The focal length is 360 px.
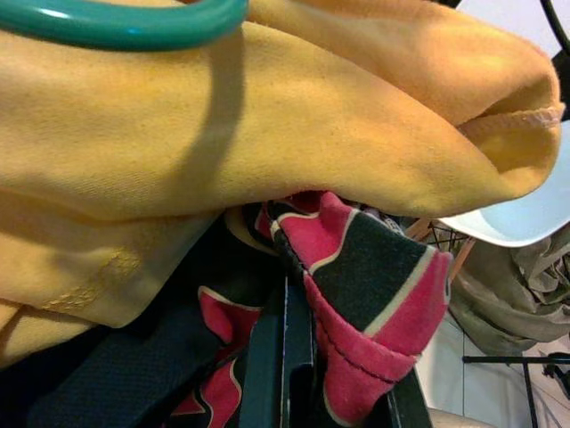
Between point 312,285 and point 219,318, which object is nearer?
point 312,285

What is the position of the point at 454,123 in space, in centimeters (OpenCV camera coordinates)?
(4.5, -2.4, 9.6)

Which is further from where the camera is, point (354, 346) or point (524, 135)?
point (524, 135)

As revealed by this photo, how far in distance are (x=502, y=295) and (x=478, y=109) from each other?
114.1 centimetres

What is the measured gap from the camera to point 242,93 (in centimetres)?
7.6

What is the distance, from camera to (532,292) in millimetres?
966

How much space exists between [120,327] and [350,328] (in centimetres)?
6.8

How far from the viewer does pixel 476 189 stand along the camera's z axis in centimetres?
9.3

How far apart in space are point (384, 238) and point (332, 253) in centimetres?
1.1

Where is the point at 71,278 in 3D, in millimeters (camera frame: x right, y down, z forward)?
(-50, 15, 83)

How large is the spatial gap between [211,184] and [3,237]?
1.82 inches

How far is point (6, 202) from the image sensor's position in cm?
7.4

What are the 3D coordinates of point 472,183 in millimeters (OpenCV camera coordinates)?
(47, -7, 92)

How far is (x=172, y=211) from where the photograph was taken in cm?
8.5

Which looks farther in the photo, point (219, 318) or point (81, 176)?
point (219, 318)

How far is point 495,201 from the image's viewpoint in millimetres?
99

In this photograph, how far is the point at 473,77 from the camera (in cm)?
9.2

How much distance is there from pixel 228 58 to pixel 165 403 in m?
0.09

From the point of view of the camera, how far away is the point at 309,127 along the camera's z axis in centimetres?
8.0

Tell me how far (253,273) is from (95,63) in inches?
2.45

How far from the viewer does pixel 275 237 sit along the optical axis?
0.08m
